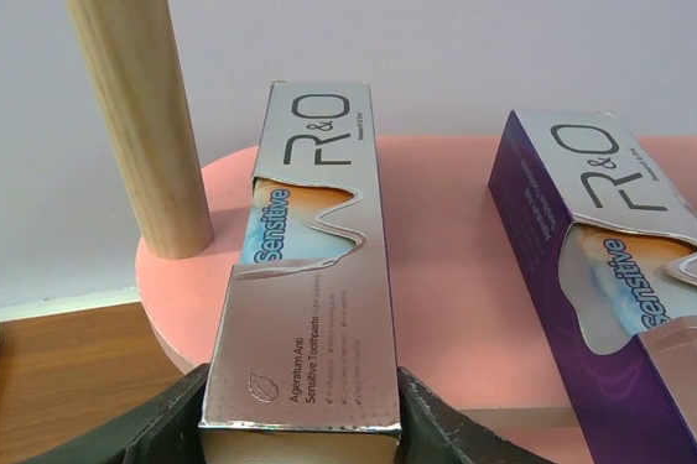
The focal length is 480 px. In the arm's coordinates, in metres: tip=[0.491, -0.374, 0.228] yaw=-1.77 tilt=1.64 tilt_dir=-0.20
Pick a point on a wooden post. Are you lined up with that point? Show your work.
Wooden post: at (144, 124)
Going straight down, the gripper lands at: (304, 380)
Offset right in the image ≈ -0.054 m
Offset up in the image ≈ 0.069 m
Image right, in the arm's axes = (cos(yaw), sin(yaw)) = (cos(-1.77), sin(-1.77)) = (-0.198, -0.980)
Image up, in the arm's axes = (-sin(yaw), cos(yaw)) = (0.980, -0.198)
Move = offset right · image right + offset up · image up = -0.054 · (-0.198, -0.980) + 0.069 · (0.980, -0.198) = (0.078, 0.039) m
Target = tip + move = (0.491, -0.374) + (0.078, 0.039) = (0.569, -0.335) m
Distance to move = √(0.078² + 0.039²) = 0.087 m
Lined up (within 0.02 m)? 0.087 ≥ 0.02, so no
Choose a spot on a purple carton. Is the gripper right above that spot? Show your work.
Purple carton: at (596, 246)
Going straight down, the gripper lands at: (304, 380)
Offset right in the image ≈ 0.095 m
Offset up in the image ≈ 0.034 m
Image right, in the arm's axes = (cos(yaw), sin(yaw)) = (cos(-1.77), sin(-1.77)) = (-0.198, -0.980)
Image up, in the arm's axes = (-sin(yaw), cos(yaw)) = (0.980, -0.198)
Move = offset right · image right + offset up · image up = 0.095 · (-0.198, -0.980) + 0.034 · (0.980, -0.198) = (0.015, -0.100) m
Target = tip + move = (0.491, -0.374) + (0.015, -0.100) = (0.506, -0.474) m
Distance to move = √(0.015² + (-0.100)²) = 0.101 m
Lined up (within 0.02 m)? 0.101 ≥ 0.02, so no
